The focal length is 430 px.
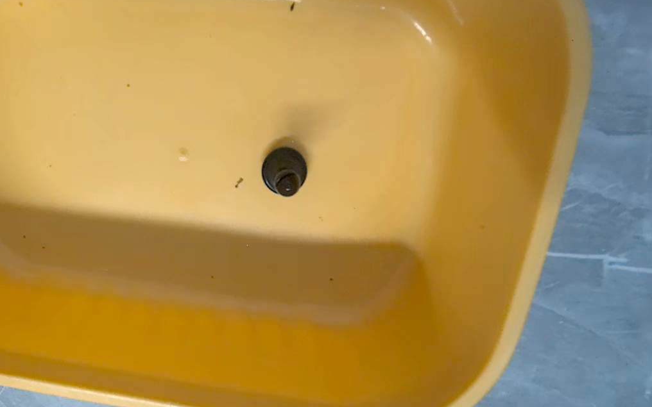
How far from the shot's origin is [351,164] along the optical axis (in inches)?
8.02

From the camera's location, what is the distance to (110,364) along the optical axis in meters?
0.159

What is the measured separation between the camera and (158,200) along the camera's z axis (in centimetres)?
19.4

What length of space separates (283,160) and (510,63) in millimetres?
85

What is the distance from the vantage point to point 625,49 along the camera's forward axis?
212mm

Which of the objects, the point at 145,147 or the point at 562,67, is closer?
the point at 562,67

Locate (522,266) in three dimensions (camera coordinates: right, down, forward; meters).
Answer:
(0.056, 0.018, 0.155)

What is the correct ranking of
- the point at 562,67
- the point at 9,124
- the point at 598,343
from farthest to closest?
the point at 598,343 → the point at 9,124 → the point at 562,67

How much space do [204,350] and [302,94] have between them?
4.44 inches

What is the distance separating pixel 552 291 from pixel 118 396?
197 millimetres

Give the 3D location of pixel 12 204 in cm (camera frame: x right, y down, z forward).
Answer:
(-15.5, 0.0, 18.3)

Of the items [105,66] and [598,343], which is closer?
[105,66]

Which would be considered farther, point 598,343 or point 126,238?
point 598,343

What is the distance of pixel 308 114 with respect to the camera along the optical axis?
0.641 feet

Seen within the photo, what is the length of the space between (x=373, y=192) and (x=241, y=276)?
71 millimetres

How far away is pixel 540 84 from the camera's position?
0.151 m

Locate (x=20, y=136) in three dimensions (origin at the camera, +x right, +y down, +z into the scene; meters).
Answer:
(-0.145, -0.030, 0.177)

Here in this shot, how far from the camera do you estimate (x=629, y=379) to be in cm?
25.1

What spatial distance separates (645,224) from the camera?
232 millimetres

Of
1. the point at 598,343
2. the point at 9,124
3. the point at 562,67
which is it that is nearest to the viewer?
the point at 562,67

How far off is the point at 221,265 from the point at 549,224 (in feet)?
0.419

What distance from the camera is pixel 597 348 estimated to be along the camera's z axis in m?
0.245

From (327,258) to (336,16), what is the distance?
0.100 meters
